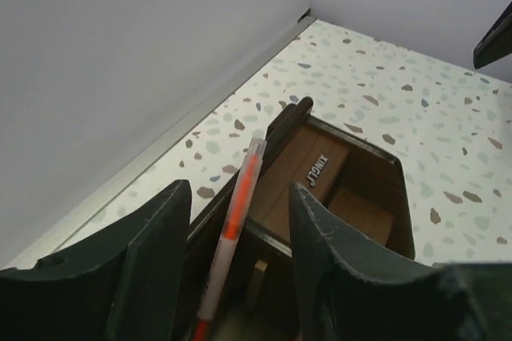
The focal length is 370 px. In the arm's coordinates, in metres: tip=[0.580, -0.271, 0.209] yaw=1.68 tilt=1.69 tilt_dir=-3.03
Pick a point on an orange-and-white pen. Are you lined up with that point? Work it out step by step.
Orange-and-white pen: pixel (232, 232)
Where the gripper would land if it went straight down: (236, 322)
Error right in the image ≈ -0.003 m
Error up in the image ≈ 0.011 m
Image right, in the arm's axes = (cos(yaw), sin(yaw)) = (cos(1.68), sin(1.68)) = (-0.109, 0.994)
Image up, in the arm's axes = (-sin(yaw), cos(yaw)) = (-0.994, -0.109)
Move = error right × image right + error up × image up = -0.003 × (-0.109, 0.994) + 0.011 × (-0.994, -0.109) = (-0.011, -0.004) m
Target = tip + move = (0.580, -0.271) + (-0.011, -0.004) = (0.569, -0.275) m
Length of the move = √((-0.011)² + (-0.004)²) = 0.012 m
Lined up (within 0.02 m)? 0.012 < 0.02, so yes
